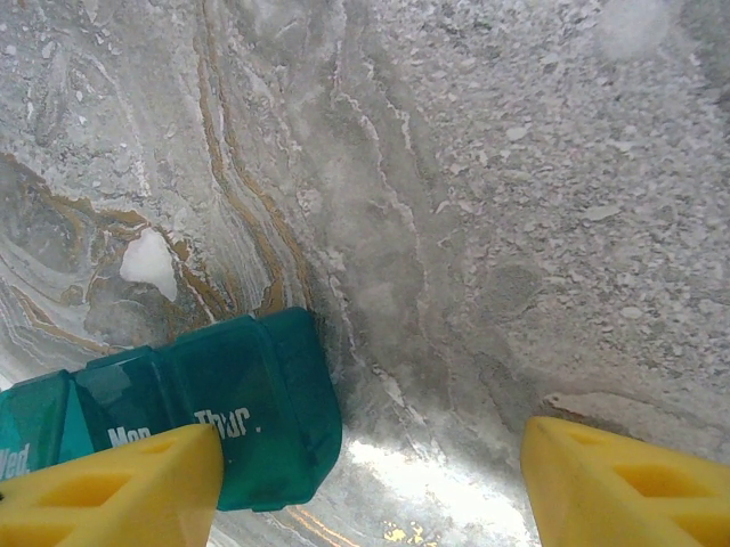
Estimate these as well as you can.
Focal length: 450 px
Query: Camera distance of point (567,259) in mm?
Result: 90 millimeters.
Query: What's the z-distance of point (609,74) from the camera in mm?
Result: 84 millimeters.
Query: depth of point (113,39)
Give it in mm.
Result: 123 millimeters.
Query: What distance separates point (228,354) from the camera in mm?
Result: 91 millimeters.
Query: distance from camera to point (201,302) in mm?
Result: 122 millimeters.
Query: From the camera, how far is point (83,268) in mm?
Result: 136 millimeters.
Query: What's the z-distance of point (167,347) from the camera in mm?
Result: 97 millimeters.
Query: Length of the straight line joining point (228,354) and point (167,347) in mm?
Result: 17 millimeters.
